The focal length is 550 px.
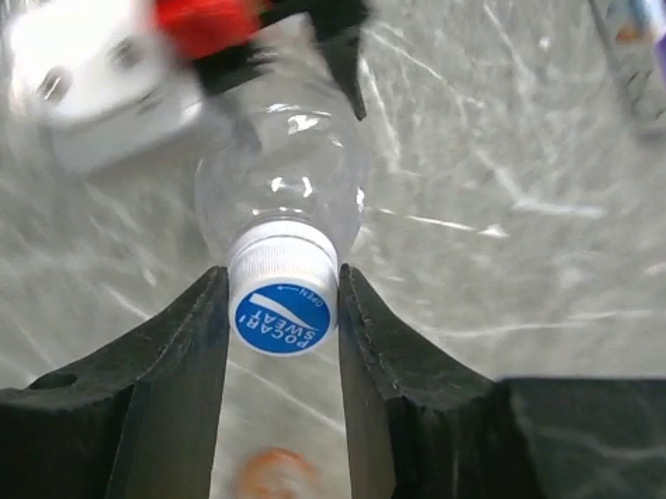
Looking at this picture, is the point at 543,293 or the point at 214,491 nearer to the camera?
the point at 214,491

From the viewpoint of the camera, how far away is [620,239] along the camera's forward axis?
21.54 inches

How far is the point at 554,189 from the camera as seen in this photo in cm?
51.5

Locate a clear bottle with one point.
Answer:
(281, 180)

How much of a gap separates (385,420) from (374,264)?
0.40 meters

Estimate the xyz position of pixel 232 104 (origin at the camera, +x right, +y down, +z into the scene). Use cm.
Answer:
(-2.7, -3.9, 14.4)

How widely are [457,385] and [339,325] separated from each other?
0.07 m

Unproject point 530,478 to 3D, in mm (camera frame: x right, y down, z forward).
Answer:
(11, 13, 32)

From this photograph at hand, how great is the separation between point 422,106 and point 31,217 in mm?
314

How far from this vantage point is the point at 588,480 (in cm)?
3.2

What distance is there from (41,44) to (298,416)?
0.38 meters

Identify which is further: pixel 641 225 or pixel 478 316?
pixel 641 225

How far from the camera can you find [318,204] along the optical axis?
16.4 centimetres

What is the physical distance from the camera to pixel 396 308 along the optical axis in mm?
473

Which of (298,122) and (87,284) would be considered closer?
(298,122)

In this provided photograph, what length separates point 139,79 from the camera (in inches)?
4.77

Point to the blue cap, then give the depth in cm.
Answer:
(281, 318), 13.8 cm

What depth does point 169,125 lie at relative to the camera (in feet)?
0.40

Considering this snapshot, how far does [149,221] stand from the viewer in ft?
1.30
